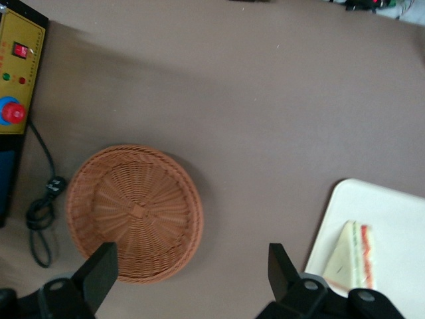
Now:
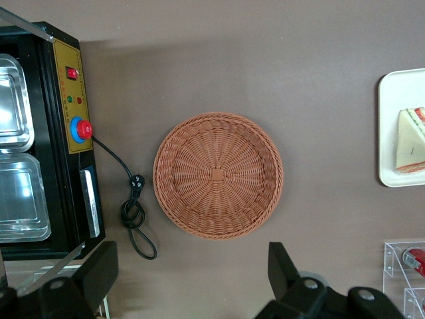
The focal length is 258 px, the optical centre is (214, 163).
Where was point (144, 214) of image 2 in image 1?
[53, 220]
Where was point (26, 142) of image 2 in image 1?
out of view
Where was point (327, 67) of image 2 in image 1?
[290, 147]
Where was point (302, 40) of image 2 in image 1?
[274, 110]
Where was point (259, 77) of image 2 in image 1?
[218, 129]
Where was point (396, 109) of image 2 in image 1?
[344, 217]
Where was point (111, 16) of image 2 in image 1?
[92, 9]
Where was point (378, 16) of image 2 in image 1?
[359, 118]
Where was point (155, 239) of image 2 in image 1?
[55, 248]
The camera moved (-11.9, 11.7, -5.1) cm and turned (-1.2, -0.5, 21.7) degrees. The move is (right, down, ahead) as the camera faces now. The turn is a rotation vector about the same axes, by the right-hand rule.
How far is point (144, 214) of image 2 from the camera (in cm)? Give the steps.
Same point in image 1: (53, 220)
Lens distortion: small
Corrected for the turn = (53, 220) rotated by (1.2, 0.5, -21.7) degrees = (88, 269)
Disparity in x = 88 − 144 = -56 px
Pixels from centre = 88 − 214 = -126 px
Depth = (focal length × move right − pixels from centre × move ahead) / disparity = (258 × (-11.9) − (-126) × (-5.1)) / (-56) = (-3070.2 − 642.6) / (-56) = -3712.8 / (-56) = 66.3 cm
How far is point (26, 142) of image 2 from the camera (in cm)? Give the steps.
Same point in image 1: out of view, so can't triangulate
Depth by eye ≈ 52.8 cm
